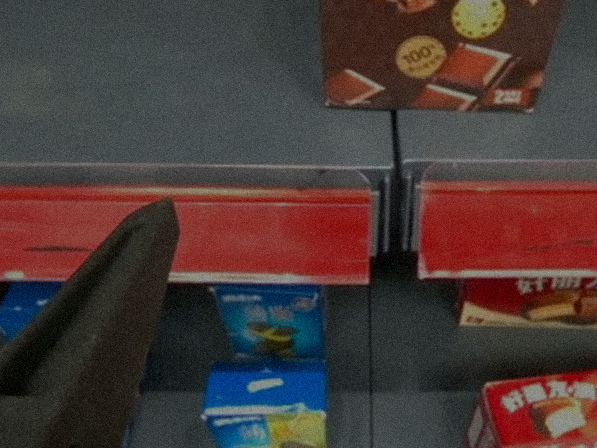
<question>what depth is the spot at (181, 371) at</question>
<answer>59.6 centimeters</answer>
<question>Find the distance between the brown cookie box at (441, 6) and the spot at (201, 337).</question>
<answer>47.7 centimeters</answer>
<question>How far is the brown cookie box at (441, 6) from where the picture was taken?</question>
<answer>20.0 centimeters</answer>
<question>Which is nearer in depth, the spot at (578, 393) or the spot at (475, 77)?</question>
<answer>The spot at (475, 77)</answer>
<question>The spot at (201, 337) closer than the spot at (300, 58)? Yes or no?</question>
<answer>No</answer>
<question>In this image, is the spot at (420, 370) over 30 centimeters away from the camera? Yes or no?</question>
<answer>Yes</answer>
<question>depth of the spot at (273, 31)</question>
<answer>29.1 centimeters</answer>
